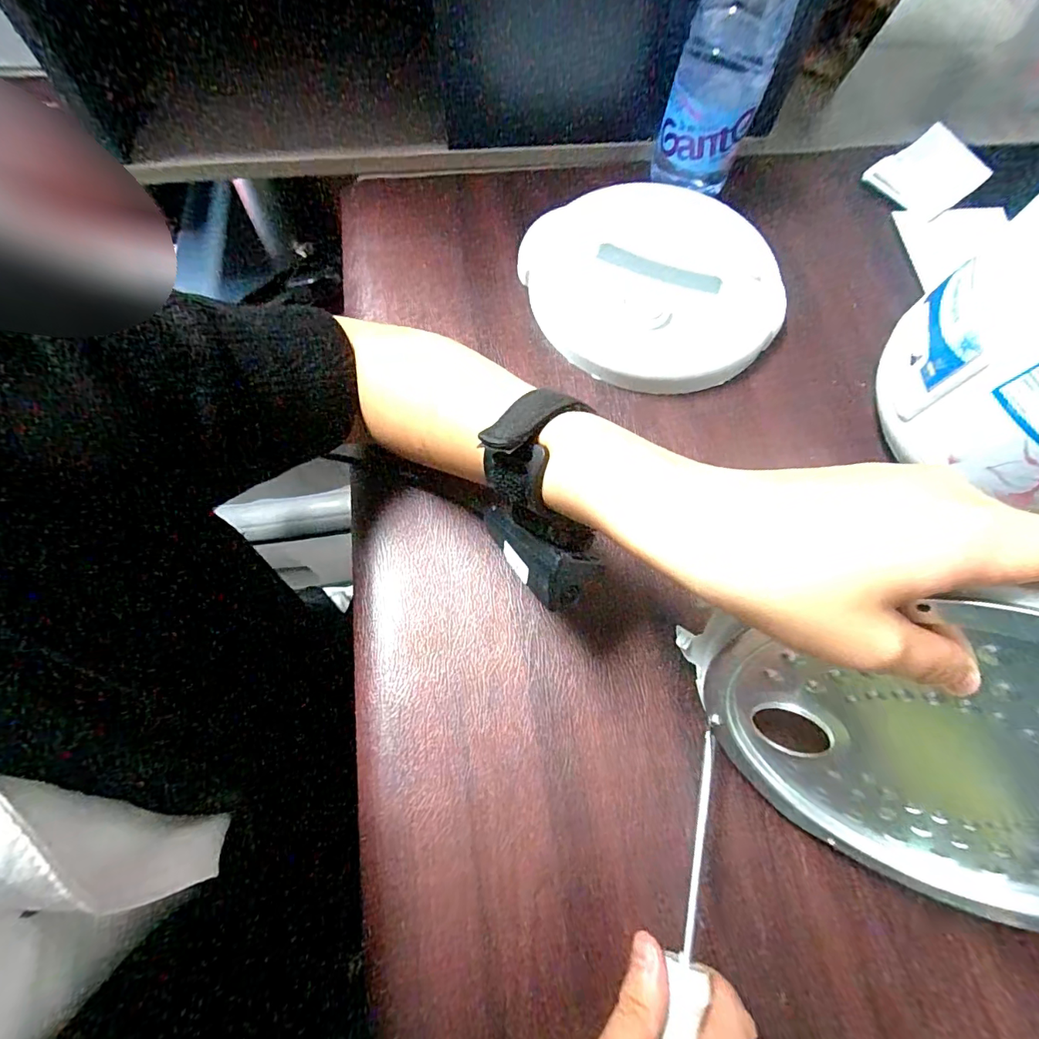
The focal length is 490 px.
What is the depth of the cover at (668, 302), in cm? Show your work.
Opposite edges: (524, 288), (786, 289)
True span ≈ 21.6 cm
Apparent span = sqrt((786 - 524)^2 + (289 - 288)^2) = 262 px
Distance from the camera = focal length * true span / apparent span = 490 * 21.6 / 262 = 40.4 cm
